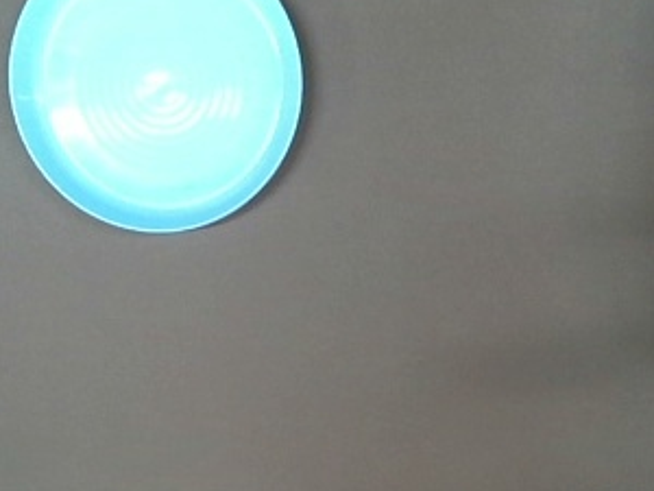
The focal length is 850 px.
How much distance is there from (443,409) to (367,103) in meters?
0.209

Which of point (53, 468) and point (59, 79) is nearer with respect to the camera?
point (59, 79)

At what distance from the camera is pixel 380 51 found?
0.547 m

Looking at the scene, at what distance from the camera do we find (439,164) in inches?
21.77

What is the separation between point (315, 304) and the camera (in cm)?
56.6

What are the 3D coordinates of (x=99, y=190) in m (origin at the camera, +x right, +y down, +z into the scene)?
(-0.148, -0.035, 0.555)

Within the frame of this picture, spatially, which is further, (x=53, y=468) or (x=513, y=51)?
(x=53, y=468)

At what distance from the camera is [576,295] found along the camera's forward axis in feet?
1.827

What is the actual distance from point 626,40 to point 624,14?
0.016m

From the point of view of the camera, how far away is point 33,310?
1.885 ft

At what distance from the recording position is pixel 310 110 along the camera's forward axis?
553mm

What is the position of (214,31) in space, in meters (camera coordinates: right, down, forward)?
(-0.070, -0.133, 0.545)

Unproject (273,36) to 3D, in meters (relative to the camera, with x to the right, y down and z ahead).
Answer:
(-0.033, -0.129, 0.539)

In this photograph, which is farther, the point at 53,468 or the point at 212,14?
the point at 53,468

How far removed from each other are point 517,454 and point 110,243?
1.022 feet

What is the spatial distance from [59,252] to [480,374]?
0.294 meters

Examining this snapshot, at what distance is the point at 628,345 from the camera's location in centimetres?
55.9

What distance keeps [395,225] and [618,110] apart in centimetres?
15.9

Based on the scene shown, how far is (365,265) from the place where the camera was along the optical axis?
0.561 metres

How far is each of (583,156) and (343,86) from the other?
0.527ft

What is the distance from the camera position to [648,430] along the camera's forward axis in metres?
0.564
